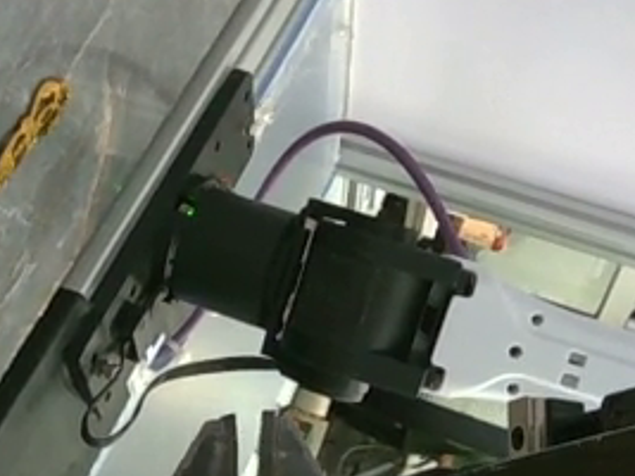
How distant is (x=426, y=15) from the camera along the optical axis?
0.732 metres

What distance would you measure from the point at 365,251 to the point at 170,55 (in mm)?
128

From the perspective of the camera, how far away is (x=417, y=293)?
0.435 metres

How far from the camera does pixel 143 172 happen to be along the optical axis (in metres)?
0.443

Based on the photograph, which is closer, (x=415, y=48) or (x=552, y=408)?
(x=552, y=408)

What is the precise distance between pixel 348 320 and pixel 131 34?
159 mm

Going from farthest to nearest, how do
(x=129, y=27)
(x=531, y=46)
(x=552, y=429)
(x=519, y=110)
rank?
(x=519, y=110) → (x=531, y=46) → (x=129, y=27) → (x=552, y=429)

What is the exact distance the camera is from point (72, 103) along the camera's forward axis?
36.0cm

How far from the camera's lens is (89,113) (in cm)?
37.6

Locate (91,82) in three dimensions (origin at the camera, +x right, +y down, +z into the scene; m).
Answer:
(-0.090, -0.061, 0.371)

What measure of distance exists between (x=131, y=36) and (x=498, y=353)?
21.7 cm

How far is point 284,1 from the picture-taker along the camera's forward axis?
0.572 meters

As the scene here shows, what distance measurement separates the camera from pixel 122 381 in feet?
1.584

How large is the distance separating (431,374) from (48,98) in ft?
0.700

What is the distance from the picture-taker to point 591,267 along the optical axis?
90.7 centimetres

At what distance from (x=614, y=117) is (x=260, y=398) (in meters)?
0.365

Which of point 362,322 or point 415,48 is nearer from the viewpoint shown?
point 362,322

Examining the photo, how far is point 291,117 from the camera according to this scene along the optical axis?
66.5 cm

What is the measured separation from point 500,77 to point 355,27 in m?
0.122

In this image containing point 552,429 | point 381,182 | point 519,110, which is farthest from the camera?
point 381,182

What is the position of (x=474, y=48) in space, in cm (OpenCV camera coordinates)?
(12.0, -14.5, 74.2)

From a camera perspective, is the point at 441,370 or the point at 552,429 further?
the point at 441,370

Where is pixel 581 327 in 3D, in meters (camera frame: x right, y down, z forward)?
(0.124, 0.043, 0.446)
